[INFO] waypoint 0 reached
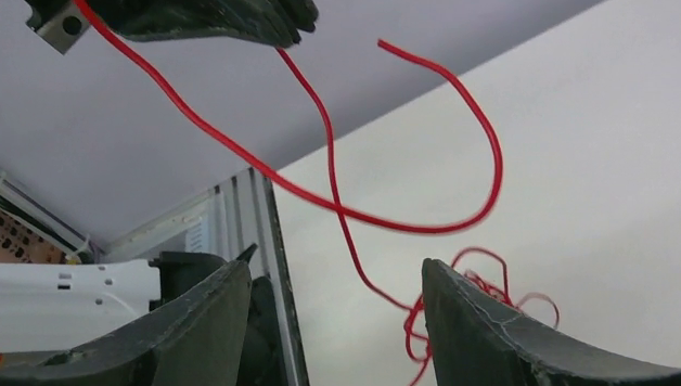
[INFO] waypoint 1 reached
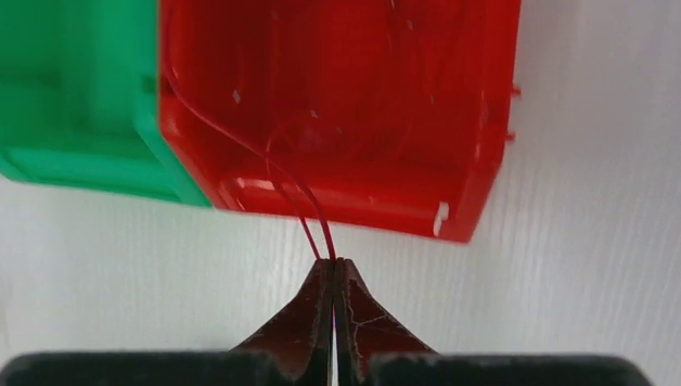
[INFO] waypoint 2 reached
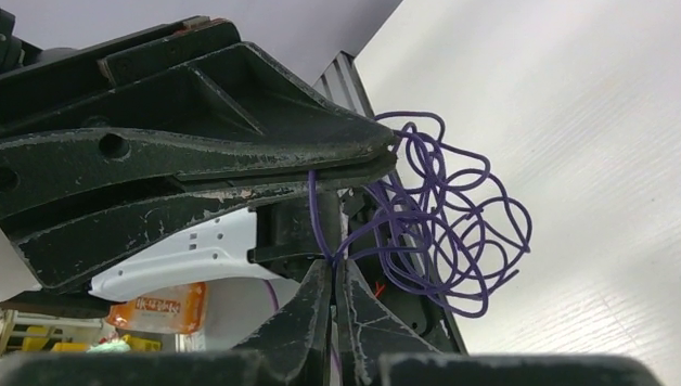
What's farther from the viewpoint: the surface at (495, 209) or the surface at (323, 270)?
The surface at (495, 209)
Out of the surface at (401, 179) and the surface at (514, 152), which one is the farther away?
The surface at (401, 179)
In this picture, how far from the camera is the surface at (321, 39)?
65.1 centimetres
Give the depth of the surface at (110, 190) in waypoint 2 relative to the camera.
14.8 centimetres
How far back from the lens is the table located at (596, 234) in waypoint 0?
40.4 centimetres
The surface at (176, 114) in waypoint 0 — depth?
61.9 centimetres
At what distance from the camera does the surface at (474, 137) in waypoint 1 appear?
15.1 centimetres
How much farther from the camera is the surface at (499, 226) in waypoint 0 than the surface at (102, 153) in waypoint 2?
31.3 centimetres
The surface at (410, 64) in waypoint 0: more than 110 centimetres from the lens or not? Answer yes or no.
No
